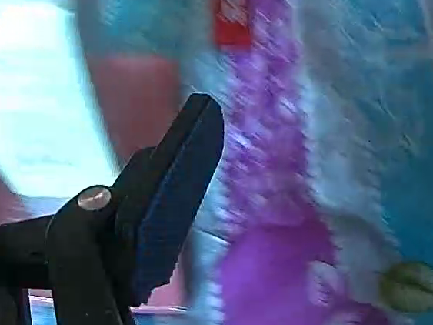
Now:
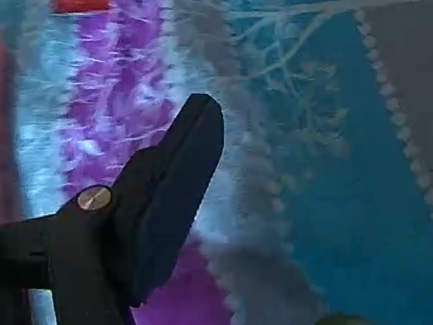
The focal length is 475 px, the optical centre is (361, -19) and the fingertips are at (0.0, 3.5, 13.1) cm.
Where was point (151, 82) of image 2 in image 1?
[289, 99]
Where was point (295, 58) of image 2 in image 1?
[390, 87]
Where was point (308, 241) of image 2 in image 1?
[392, 210]
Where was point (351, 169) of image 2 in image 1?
[426, 166]
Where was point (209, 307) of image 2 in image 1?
[320, 244]
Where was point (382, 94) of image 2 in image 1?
out of view
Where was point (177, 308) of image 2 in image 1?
[295, 245]
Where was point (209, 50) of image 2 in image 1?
[331, 79]
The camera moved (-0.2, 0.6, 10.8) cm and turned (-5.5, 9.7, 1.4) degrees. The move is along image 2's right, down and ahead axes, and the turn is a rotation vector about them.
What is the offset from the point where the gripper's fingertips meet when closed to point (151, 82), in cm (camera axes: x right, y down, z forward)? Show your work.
In image 1: (289, 99)
Lens distortion: too large to triangulate
Depth by eye ≈ 21.6 cm
Right of the camera ≈ -10.5 cm
Down from the camera ≈ 5.0 cm
Offset = (right, down, depth) - fingertips = (-10.5, 5.0, 21.6) - (0.0, 3.5, 13.1) = (-10.5, 1.5, 8.5) cm
Would the fingertips close on that exact spot? no
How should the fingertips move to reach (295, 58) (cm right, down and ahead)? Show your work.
In image 1: (390, 87)
Lens distortion: too large to triangulate
Depth by eye ≈ 24.8 cm
Right of the camera = (x - centre x) × depth / focal length = (295 - 361) × 24.8 / 475 = -3.4 cm
Down from the camera = (y - centre y) × depth / focal length = (58 - (-19)) × 24.8 / 475 = 4.0 cm
Offset = (right, down, depth) - fingertips = (-3.4, 4.0, 24.8) - (0.0, 3.5, 13.1) = (-3.4, 0.5, 11.7) cm
Would the fingertips close on that exact spot? no
